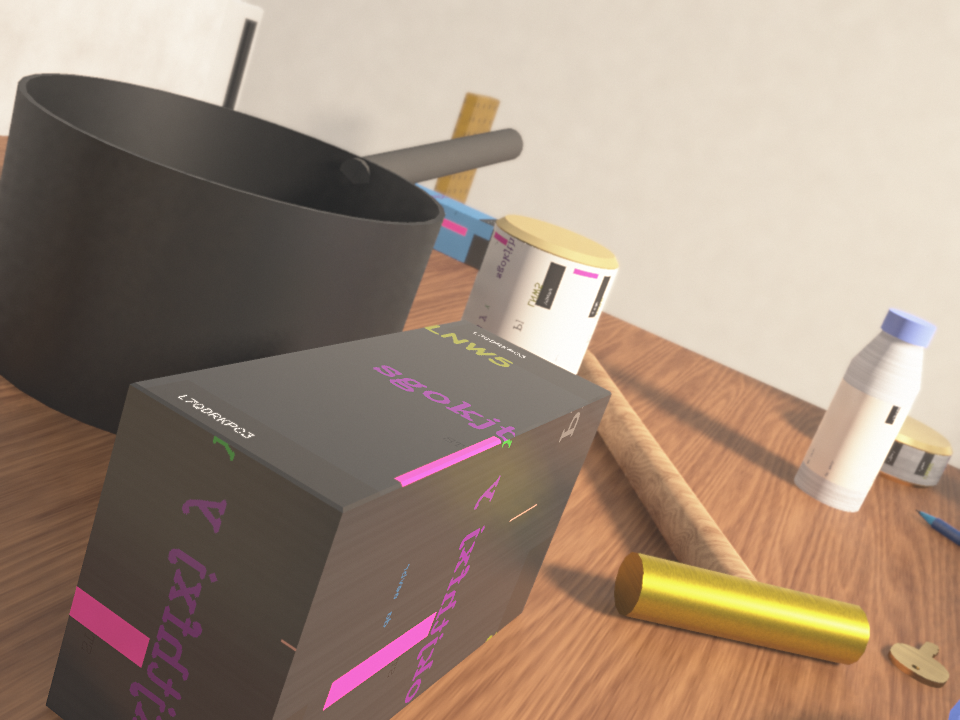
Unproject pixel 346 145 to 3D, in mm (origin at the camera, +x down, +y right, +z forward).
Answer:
(-788, -490, 3893)

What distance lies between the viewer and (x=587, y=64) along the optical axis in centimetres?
350.6

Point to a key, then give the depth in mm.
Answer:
(919,663), 493 mm

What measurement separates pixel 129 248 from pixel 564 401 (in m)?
0.185

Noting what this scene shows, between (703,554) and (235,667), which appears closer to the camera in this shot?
(235,667)

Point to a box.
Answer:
[320,527]

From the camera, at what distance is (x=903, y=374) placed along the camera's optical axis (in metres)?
0.650

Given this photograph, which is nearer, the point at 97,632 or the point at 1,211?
the point at 97,632

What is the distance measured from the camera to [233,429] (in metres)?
0.252

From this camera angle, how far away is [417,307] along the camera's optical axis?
30.61 inches

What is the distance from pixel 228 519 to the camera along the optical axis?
24.8cm

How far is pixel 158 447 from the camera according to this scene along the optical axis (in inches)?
10.06

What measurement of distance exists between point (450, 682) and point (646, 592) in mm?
108

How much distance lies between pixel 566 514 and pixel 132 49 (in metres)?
0.707

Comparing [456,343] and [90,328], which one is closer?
[456,343]

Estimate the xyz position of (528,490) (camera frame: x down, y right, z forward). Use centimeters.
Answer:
(4.3, 1.6, 35.0)

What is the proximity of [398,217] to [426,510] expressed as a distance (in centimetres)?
31.3

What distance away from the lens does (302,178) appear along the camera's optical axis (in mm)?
598

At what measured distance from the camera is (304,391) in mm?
289
